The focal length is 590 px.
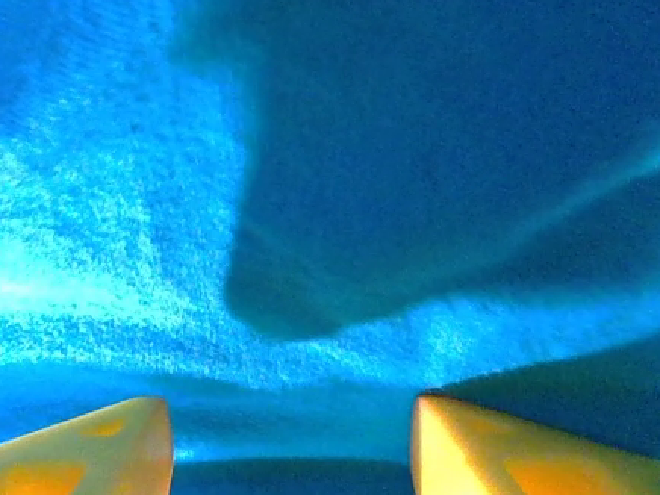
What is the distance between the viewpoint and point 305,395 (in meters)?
0.091

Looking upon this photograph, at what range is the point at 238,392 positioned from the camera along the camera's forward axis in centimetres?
9.3

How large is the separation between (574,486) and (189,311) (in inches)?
2.08

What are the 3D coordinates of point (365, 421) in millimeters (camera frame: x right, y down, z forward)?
(5, 26, 92)

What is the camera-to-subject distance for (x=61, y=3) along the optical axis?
0.060 meters

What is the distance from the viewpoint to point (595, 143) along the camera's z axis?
0.066m

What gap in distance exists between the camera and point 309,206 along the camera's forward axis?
0.071 meters

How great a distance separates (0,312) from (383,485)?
0.223ft

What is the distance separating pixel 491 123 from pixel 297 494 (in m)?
0.072

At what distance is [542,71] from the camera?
0.204ft

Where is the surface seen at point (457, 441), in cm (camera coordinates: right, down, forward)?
(1.6, 2.4, 7.8)

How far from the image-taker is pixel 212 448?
10.4 cm

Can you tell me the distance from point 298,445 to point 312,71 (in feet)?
0.208

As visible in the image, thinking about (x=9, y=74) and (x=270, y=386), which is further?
(x=270, y=386)

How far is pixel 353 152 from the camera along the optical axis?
0.066m

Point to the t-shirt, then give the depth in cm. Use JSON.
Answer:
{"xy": [100, 218], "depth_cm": 7.7}

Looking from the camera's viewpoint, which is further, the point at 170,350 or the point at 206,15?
the point at 170,350
